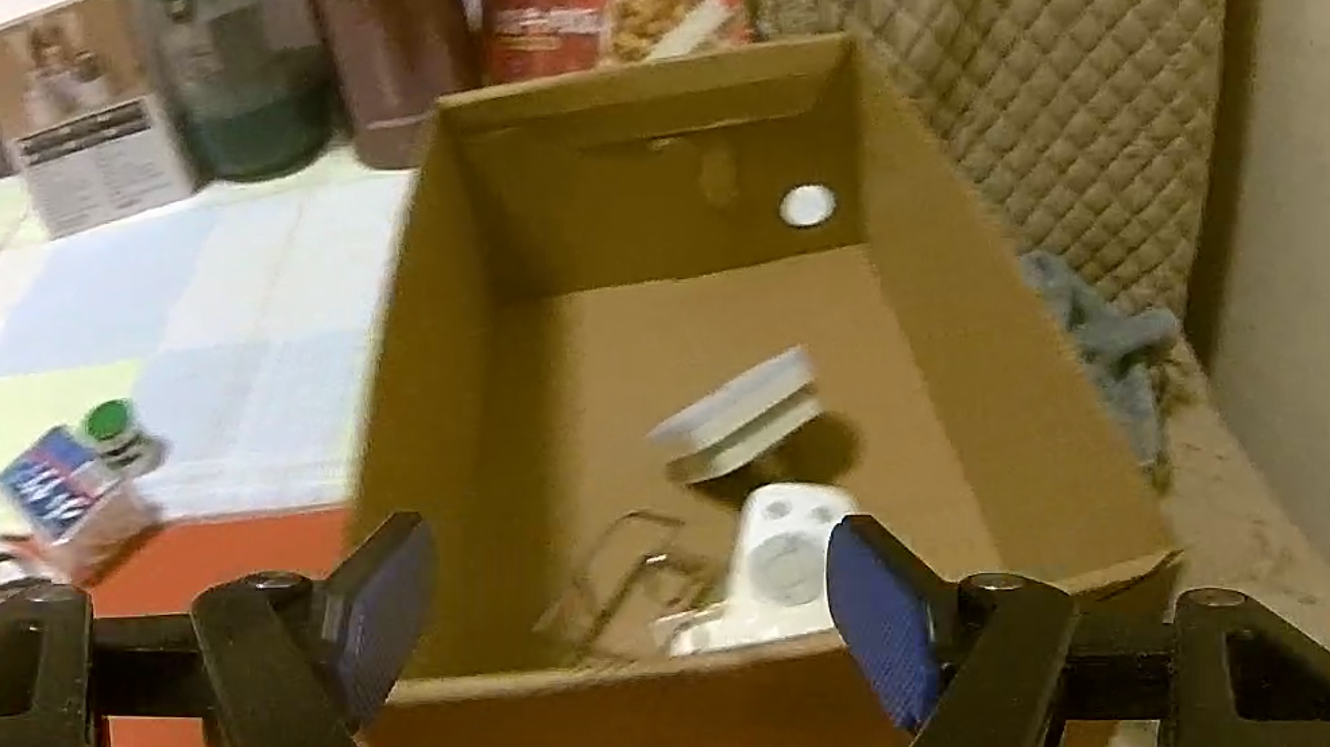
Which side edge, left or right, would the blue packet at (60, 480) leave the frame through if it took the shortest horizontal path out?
Left.
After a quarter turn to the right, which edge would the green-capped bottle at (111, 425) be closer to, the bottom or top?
Top.
